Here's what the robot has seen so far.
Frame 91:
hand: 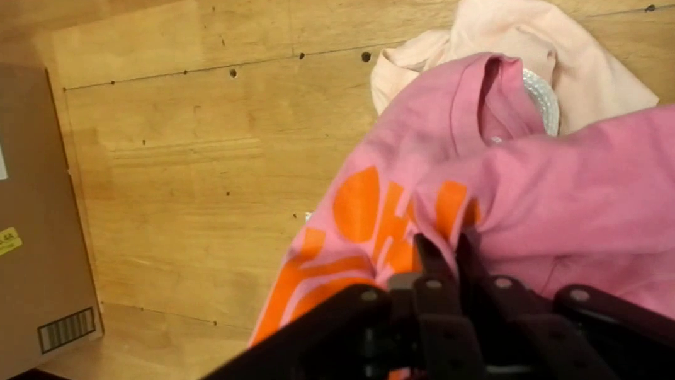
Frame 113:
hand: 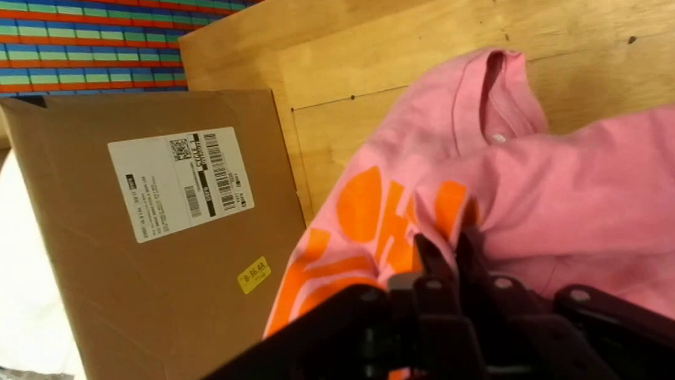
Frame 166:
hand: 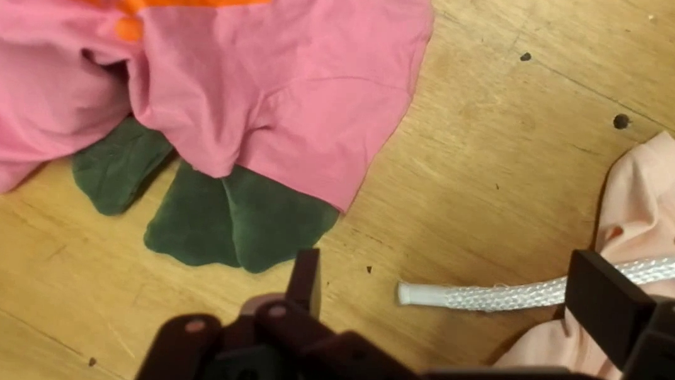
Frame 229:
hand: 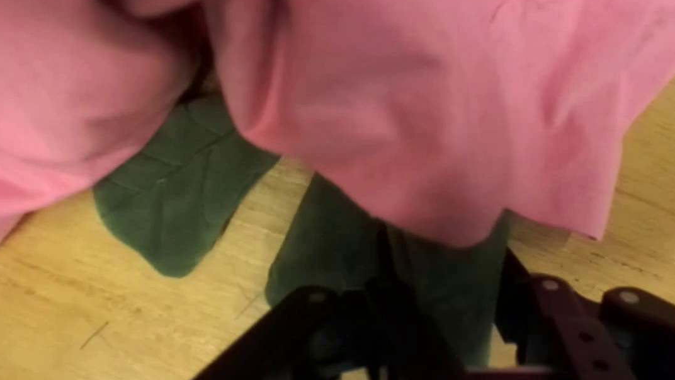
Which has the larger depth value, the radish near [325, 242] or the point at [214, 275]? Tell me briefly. It would be the point at [214, 275].
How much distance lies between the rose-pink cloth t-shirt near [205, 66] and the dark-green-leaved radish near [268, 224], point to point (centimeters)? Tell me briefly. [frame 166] Roughly 9.4 cm.
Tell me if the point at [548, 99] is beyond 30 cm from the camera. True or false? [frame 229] false
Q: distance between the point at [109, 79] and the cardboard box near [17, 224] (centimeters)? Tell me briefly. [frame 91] Somewhere around 21.9 cm.
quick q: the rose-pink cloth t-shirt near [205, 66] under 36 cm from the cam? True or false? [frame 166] true
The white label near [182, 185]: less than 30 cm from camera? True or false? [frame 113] false
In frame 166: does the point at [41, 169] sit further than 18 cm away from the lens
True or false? true
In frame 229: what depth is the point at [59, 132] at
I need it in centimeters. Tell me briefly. It's 12.0 cm away.
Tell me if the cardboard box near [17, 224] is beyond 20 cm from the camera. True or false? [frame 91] true
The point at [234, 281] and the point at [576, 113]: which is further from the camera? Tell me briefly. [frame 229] The point at [234, 281], I'd say.
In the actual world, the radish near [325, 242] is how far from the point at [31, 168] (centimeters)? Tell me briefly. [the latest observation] They're about 8.9 cm apart.
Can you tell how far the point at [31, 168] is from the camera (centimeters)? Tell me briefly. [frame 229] Somewhere near 13.9 cm.
